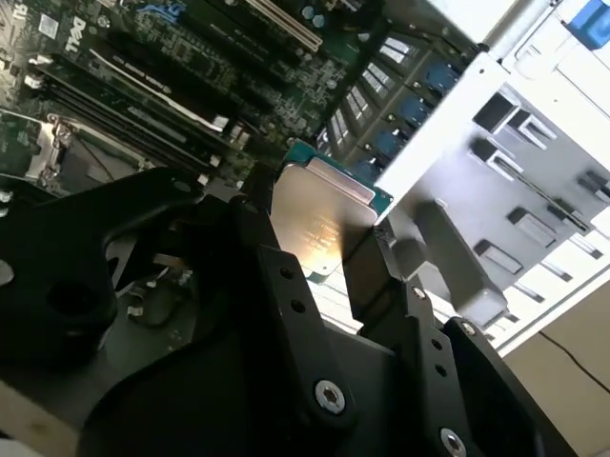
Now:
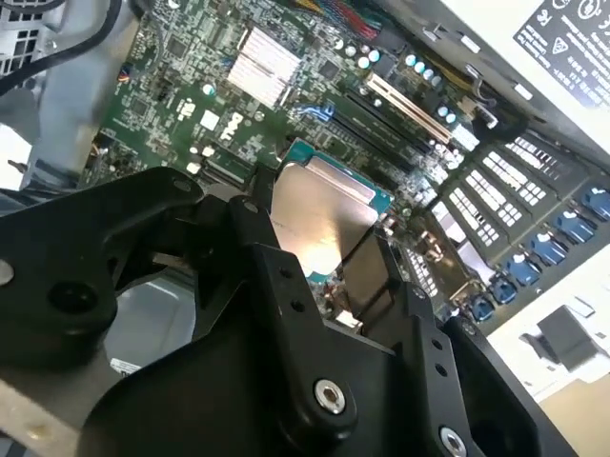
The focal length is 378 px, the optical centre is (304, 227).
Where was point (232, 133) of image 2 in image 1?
[77, 43]
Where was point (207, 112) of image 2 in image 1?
[44, 16]
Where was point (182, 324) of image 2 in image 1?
hidden
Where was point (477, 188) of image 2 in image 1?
[351, 102]
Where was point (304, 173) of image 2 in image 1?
moved
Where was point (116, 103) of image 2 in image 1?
out of view
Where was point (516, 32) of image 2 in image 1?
out of view
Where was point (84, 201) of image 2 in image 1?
on the gripper
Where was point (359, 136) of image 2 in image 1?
[222, 48]
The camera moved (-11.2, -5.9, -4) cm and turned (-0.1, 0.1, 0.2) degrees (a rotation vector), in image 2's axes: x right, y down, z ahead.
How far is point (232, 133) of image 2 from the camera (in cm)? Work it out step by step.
Match in image 1: (77, 43)
Lens distortion: small
With the camera's turn undone = (77, 43) rotated by (0.1, -0.1, -0.2) degrees = (75, 43)
Parallax in x = 75 - 232 = -157 px
Pixels from centre = 75 - 304 = -229 px
Depth = (focal length · move right - pixels from centre · move ahead) / parallax = (378 · (-11.2) - (-229) · (-4)) / (-157) = (-4233.6 - 916) / (-157) = -5149.6 / (-157) = 32.8 cm
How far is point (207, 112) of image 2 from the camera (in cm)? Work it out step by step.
Match in image 1: (44, 16)
Lens distortion: small
With the camera's turn undone = (44, 16) rotated by (0.1, -0.1, -0.2) degrees = (42, 16)
Parallax in x = 42 - 207 = -165 px
Pixels from centre = 42 - 304 = -262 px
Depth = (focal length · move right - pixels from centre · move ahead) / parallax = (378 · (-11.2) - (-262) · (-4)) / (-165) = (-4233.6 - 1048) / (-165) = -5281.6 / (-165) = 32.0 cm
